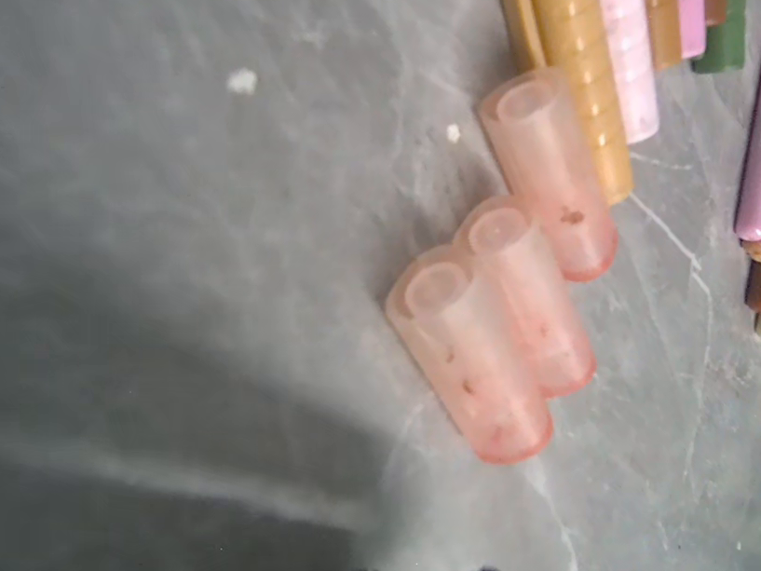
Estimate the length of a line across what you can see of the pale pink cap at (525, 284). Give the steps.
Real size ≈ 3.8 cm
Opposite edges: (481, 204), (583, 386)
Size in the image = √((583 - 481)² + (386 - 204)²) = 209 px
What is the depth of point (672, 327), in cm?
18.9
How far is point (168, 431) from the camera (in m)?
0.073
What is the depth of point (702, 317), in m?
0.210
